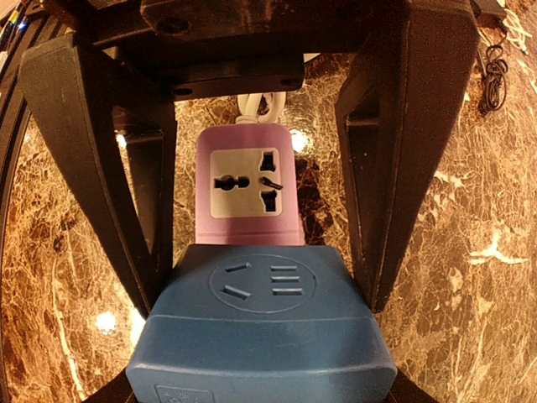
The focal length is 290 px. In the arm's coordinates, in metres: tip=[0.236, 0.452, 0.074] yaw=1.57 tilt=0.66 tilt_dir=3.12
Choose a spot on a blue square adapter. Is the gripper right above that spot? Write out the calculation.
Blue square adapter: at (250, 323)
Spot straight below the gripper: (260, 318)
Error right in the image ≈ -0.002 m
Error up in the image ≈ 0.016 m
Image right, in the arm's axes = (cos(yaw), sin(yaw)) = (cos(1.57), sin(1.57)) = (0.001, 1.000)
Image up, in the arm's axes = (-sin(yaw), cos(yaw)) = (-1.000, 0.001)
Move = error right × image right + error up × image up = -0.002 × (0.001, 1.000) + 0.016 × (-1.000, 0.001) = (-0.016, -0.002) m
New position = tip + move = (0.236, 0.452) + (-0.016, -0.002) = (0.220, 0.450) m
Distance to move = √((-0.016)² + (-0.002)²) = 0.016 m
Lined up (within 0.02 m)? 0.016 < 0.02, so yes
